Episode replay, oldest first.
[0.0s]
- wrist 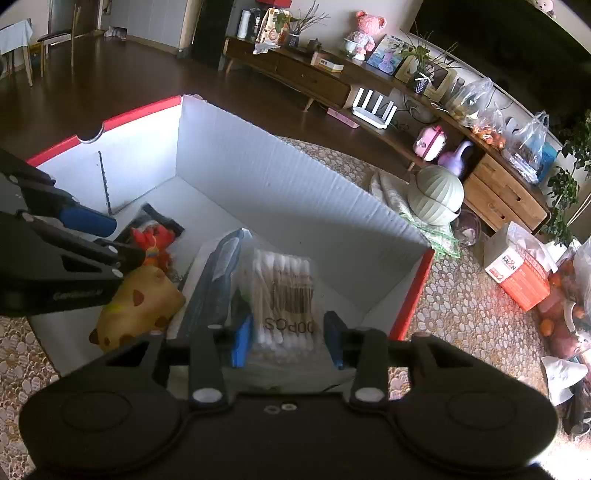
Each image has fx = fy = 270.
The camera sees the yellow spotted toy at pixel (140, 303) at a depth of 16.2 centimetres.
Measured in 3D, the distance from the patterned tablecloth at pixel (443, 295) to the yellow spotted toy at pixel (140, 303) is 33.5 centimetres.
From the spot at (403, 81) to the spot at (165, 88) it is 161.3 centimetres.
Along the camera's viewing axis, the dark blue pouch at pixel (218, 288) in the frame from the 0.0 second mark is 15.8 centimetres out.
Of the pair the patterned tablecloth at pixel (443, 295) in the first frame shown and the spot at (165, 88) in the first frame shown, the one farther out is the spot at (165, 88) in the first frame shown.
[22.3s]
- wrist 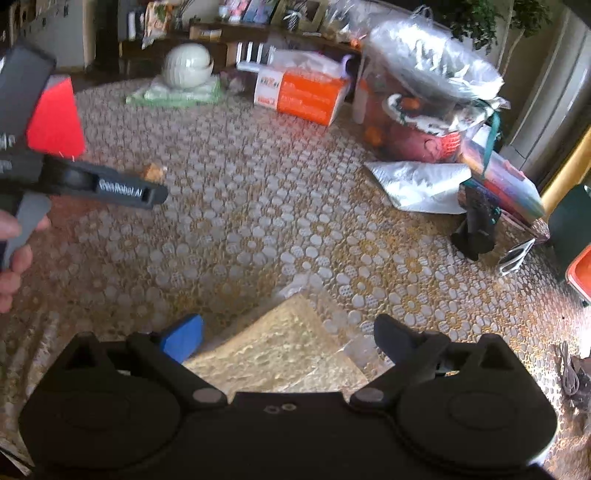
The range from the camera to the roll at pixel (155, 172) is 23.7 centimetres.
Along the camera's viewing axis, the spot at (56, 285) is 16.5 centimetres out.
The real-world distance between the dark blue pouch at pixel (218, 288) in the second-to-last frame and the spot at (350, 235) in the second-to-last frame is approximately 11.8 centimetres.
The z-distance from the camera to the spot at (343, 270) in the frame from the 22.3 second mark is 22.9 centimetres.
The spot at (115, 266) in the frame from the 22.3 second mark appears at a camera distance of 18.9 centimetres.
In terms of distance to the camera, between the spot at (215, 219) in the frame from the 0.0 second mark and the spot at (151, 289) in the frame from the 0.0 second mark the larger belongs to the spot at (215, 219) in the frame from the 0.0 second mark.
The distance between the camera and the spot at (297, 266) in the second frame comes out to 22.3 centimetres.
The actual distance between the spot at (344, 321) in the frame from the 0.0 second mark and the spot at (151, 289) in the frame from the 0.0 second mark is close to 17.2 centimetres.
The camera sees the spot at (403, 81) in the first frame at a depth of 136.5 centimetres.
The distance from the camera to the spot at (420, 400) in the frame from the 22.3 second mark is 5.1 centimetres.
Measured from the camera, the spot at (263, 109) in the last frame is 39.5 centimetres away.
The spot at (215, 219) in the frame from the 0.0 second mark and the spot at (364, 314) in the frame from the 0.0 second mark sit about 18.2 centimetres from each other.
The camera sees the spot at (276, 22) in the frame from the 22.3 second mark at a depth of 131.3 centimetres.
